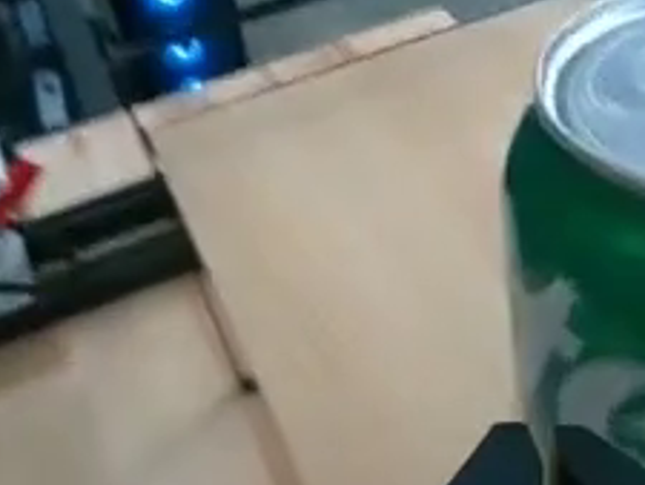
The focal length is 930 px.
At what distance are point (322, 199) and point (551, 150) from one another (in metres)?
0.20

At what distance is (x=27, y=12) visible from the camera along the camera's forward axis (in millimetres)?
2171

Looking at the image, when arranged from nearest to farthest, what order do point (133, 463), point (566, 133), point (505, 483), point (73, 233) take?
point (505, 483), point (566, 133), point (133, 463), point (73, 233)

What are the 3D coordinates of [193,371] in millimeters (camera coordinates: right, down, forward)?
(-62, 64, 473)

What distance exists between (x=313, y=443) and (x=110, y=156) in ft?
1.39

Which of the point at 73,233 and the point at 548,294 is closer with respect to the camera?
the point at 548,294

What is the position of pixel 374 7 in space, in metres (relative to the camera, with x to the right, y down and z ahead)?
(0.141, -0.602, 2.455)

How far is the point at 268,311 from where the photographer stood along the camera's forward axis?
0.922 ft

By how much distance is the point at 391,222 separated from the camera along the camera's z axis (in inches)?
11.83

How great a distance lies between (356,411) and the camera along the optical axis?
0.24 metres

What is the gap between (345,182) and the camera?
1.052 feet

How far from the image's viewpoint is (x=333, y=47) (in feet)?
2.26

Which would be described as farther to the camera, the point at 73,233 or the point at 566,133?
the point at 73,233

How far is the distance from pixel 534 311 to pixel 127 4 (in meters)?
1.86

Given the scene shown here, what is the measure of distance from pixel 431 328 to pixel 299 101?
0.432 ft

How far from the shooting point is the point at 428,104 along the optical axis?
34.6cm

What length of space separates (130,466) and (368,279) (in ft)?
0.67

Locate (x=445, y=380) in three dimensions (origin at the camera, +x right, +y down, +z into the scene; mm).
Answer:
(33, 37, 247)

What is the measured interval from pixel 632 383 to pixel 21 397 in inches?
16.39

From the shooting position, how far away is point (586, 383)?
124mm

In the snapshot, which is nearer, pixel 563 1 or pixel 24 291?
pixel 563 1

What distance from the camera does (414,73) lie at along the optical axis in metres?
0.36

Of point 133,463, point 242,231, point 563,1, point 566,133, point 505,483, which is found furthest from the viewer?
point 133,463
